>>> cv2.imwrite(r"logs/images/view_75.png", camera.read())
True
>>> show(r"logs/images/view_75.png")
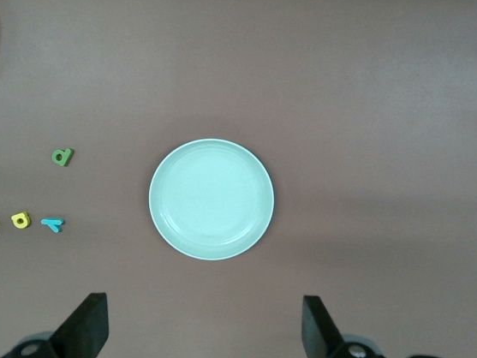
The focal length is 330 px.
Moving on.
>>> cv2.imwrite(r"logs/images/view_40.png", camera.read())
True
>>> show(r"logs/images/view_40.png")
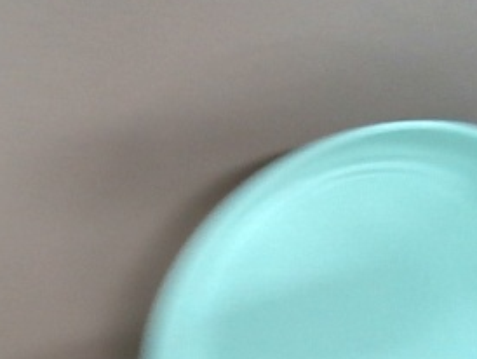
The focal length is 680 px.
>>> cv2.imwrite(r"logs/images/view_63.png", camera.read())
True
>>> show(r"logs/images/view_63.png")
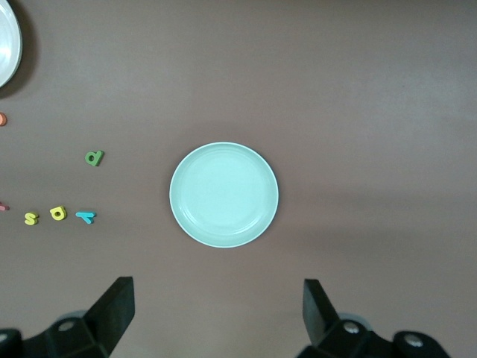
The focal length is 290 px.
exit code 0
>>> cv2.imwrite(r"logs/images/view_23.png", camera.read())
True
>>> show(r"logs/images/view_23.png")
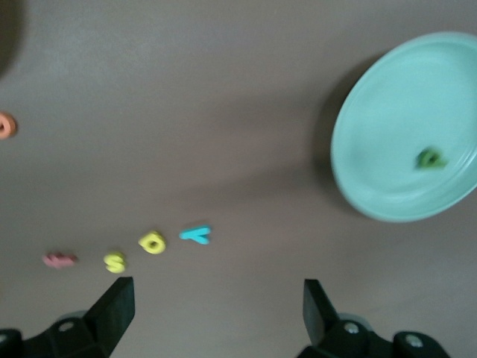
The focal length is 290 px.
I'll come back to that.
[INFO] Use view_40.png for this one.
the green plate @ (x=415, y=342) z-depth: 29.2 cm.
